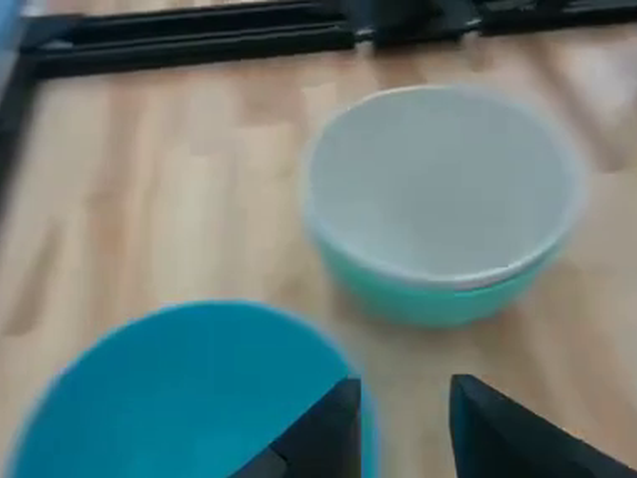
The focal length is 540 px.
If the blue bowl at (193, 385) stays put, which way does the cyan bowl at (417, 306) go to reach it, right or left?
Left.
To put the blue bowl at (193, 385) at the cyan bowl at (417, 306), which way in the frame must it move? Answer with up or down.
Up.
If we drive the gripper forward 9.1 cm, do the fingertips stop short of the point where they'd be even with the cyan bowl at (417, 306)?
Yes.
